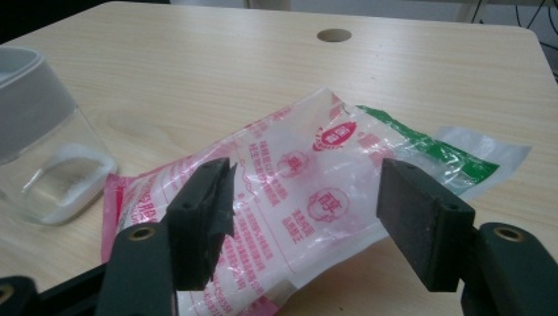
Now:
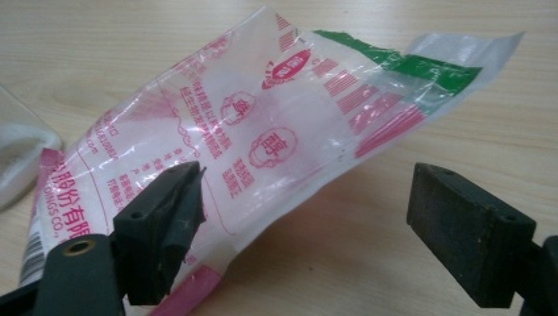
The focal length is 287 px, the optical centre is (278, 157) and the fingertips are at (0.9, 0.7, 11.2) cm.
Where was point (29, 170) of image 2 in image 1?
[91, 190]
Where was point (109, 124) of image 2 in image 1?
[190, 167]
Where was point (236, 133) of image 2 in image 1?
[291, 186]
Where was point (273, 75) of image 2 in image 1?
[322, 139]
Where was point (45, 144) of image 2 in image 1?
[105, 168]
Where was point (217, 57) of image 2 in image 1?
[281, 122]
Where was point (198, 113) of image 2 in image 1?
[259, 165]
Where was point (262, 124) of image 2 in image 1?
[316, 182]
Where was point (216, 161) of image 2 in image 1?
[275, 208]
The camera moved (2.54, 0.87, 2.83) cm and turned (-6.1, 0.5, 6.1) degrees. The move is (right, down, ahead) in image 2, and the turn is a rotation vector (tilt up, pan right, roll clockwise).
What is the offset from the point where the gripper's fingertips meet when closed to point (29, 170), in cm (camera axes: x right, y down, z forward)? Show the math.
Same point in image 1: (91, 190)
Lens distortion: small
Corrected for the turn = (91, 190) rotated by (6.1, -0.5, -6.1) degrees = (92, 179)
Parallax in x = 92 - 29 = 63 px
Pixels from centre = 92 - 278 = -186 px
Depth = (focal length · move right - pixels from centre · move ahead) / parallax = (287 · 2.54 - (-186) · 2.83) / 63 = (728.98 - (-526.38)) / 63 = 1255.36 / 63 = 19.9 cm
Right of the camera = (x - centre x) · depth / focal length = (29 - 278) · 19.9 / 287 = -17.3 cm
Down from the camera = (y - centre y) · depth / focal length = (170 - 157) · 19.9 / 287 = 0.9 cm
Offset = (right, down, depth) - fingertips = (-17.3, 0.9, 19.9) - (0.9, 0.7, 11.2) = (-18.2, 0.2, 8.7) cm
Between the fingers? no
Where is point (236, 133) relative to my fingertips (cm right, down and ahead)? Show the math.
Same point in image 1: (291, 186)
Lens distortion: small
Corrected for the turn = (291, 186) rotated by (6.1, -0.5, -6.1) degrees = (290, 154)
Parallax in x = 290 - 236 = 54 px
Pixels from centre = 290 - 278 = 12 px
Depth = (focal length · move right - pixels from centre · move ahead) / parallax = (287 · 2.54 - 12 · 2.83) / 54 = (728.98 - 33.96) / 54 = 695.02 / 54 = 12.9 cm
Right of the camera = (x - centre x) · depth / focal length = (236 - 278) · 12.9 / 287 = -1.9 cm
Down from the camera = (y - centre y) · depth / focal length = (133 - 157) · 12.9 / 287 = -1.1 cm
Offset = (right, down, depth) - fingertips = (-1.9, -1.1, 12.9) - (0.9, 0.7, 11.2) = (-2.8, -1.8, 1.7) cm
Between the fingers? no
